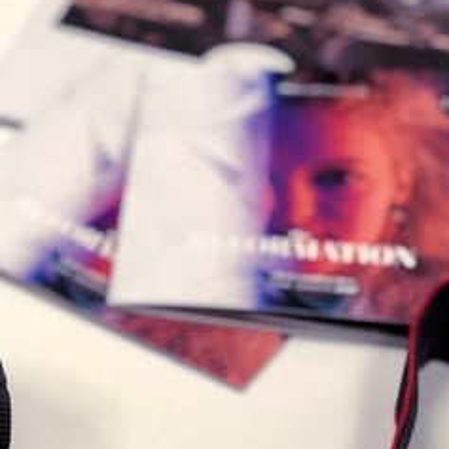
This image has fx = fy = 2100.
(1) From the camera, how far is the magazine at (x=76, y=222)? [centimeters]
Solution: Roughly 70.4 cm.
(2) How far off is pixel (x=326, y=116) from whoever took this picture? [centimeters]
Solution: Roughly 72.5 cm from the viewpoint.
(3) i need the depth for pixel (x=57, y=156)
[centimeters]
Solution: It's 72.6 cm away.
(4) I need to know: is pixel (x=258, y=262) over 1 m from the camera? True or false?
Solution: False
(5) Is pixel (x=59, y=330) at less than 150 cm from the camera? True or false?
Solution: True
